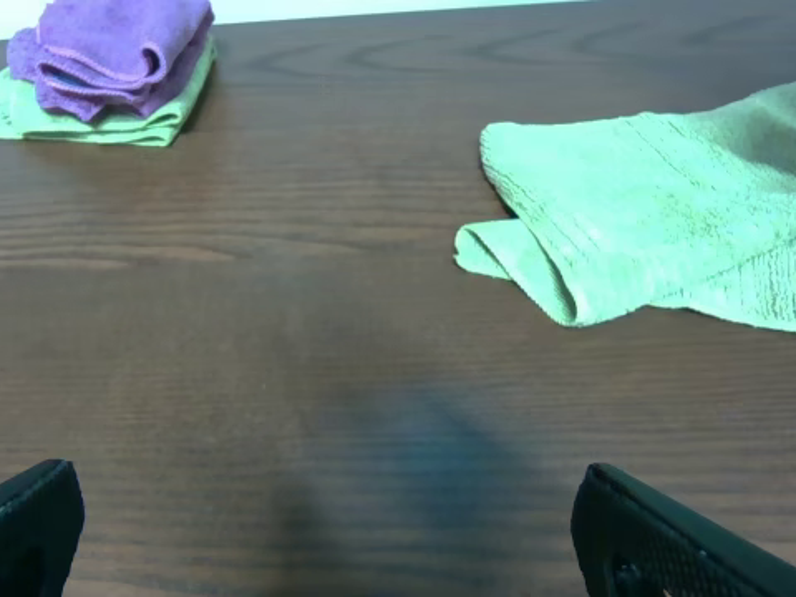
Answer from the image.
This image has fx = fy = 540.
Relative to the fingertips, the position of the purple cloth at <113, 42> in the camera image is higher.
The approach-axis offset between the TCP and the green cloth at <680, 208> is 252 mm.
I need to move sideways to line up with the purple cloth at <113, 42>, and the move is 140 mm left.
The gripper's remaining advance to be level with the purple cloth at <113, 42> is 331 mm.
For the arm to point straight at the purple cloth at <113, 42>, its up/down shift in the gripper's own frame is 70 mm up.
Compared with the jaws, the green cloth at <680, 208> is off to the right.
